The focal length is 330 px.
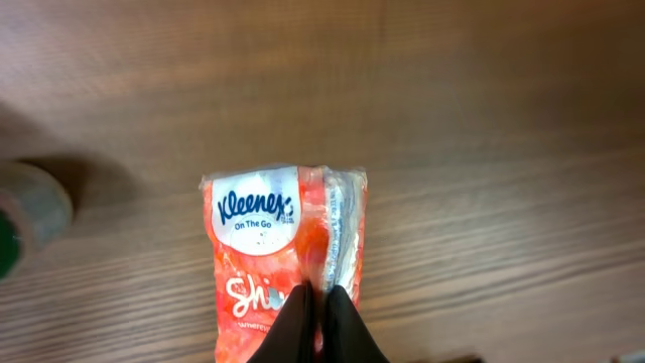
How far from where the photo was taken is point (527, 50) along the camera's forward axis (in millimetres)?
269

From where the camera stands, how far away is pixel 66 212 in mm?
241

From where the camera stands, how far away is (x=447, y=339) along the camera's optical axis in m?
0.359

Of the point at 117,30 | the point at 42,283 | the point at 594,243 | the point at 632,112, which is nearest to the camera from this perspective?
the point at 117,30

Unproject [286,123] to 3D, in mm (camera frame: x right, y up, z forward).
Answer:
(-26, 45, 259)

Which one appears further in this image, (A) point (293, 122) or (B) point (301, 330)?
(A) point (293, 122)

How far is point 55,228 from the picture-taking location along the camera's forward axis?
0.757 ft

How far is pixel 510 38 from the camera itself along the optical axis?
26.4 cm

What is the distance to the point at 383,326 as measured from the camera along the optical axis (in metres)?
0.339

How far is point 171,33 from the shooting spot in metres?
0.227

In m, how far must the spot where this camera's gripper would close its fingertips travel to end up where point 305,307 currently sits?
0.019

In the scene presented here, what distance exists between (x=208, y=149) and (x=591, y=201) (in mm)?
373

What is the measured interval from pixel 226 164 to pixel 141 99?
0.251 feet

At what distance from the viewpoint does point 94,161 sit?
246 millimetres

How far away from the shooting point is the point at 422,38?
0.254 metres

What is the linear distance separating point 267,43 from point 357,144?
105 mm

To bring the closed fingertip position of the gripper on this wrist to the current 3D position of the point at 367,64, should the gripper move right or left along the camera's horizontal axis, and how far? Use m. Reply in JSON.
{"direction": "right", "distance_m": 0.038}

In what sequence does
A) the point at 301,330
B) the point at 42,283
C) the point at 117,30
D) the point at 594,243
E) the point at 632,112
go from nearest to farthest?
the point at 301,330
the point at 117,30
the point at 42,283
the point at 632,112
the point at 594,243

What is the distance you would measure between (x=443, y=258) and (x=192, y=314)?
9.68 inches

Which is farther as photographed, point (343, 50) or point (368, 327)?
point (368, 327)

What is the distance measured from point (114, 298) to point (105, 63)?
0.197 m

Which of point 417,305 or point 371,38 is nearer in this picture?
point 371,38

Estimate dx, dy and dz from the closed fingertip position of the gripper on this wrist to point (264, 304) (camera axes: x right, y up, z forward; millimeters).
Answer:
(-17, -5, 10)

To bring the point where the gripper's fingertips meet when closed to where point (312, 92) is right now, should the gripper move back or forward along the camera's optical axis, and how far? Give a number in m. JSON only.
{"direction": "forward", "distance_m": 0.159}

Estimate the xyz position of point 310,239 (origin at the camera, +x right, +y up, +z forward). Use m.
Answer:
(-0.002, -0.017, 0.097)

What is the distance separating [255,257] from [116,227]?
216mm

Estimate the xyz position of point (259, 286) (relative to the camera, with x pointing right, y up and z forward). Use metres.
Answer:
(-0.019, -0.034, 0.105)
